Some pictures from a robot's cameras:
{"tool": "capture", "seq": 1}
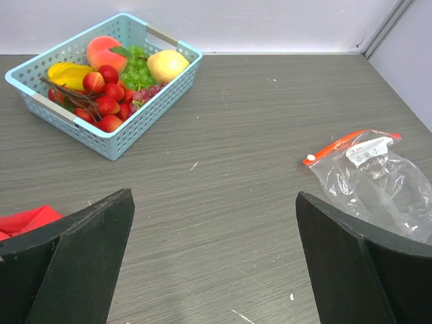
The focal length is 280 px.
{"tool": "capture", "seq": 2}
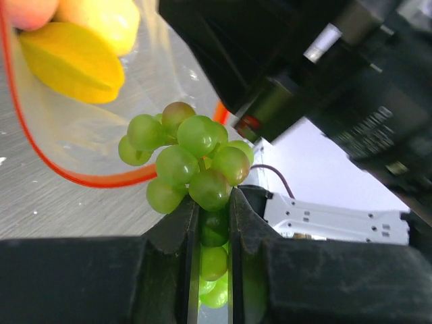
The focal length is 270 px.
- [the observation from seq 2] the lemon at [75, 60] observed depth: 23.6 cm.
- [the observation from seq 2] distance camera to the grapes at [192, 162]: 12.4 cm.
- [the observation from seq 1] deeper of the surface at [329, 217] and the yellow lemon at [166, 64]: The yellow lemon at [166, 64].
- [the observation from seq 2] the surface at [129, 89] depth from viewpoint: 36.9 cm.
